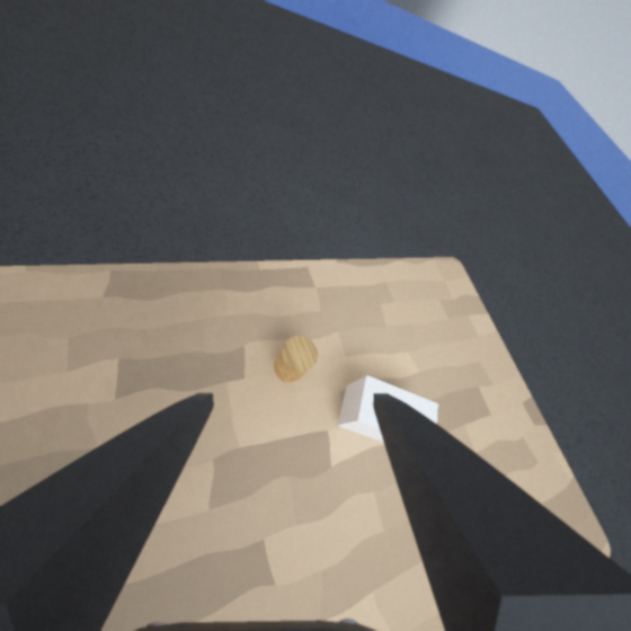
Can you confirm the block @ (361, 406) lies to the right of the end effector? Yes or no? Yes.
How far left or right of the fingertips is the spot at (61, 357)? Left: 18.3 centimeters.
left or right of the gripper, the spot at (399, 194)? Right.
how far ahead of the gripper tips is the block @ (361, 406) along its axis 4.5 centimeters.
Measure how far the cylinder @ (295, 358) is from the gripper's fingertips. 5.5 centimeters.
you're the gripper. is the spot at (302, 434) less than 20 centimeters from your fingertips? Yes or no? Yes.
